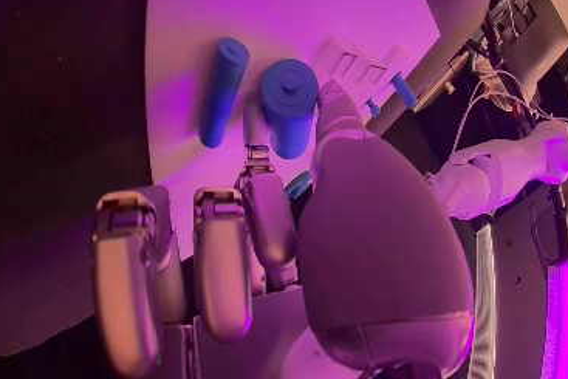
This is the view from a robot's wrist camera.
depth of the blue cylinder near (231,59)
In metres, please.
0.08

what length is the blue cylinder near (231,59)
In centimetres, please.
5

